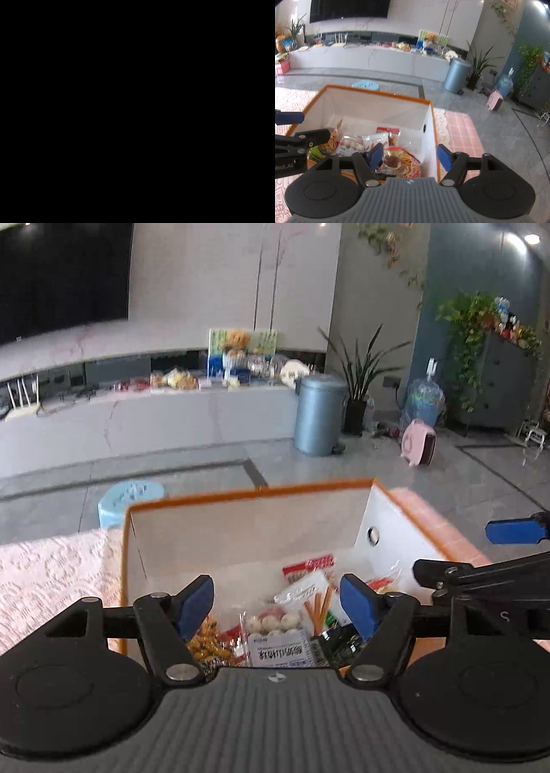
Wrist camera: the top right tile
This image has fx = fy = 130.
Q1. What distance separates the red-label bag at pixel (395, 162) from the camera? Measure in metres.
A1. Roughly 0.239 m.

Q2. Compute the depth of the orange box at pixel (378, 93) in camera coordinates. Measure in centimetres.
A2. The depth is 30.8 cm.

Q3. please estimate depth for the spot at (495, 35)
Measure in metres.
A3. 1.330 m, roughly.

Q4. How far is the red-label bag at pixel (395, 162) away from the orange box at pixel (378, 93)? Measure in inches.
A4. Straight line: 6.6 in.

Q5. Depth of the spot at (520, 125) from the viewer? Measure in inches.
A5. Approximately 52.9 in.

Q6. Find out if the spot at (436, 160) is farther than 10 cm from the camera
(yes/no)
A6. Yes.

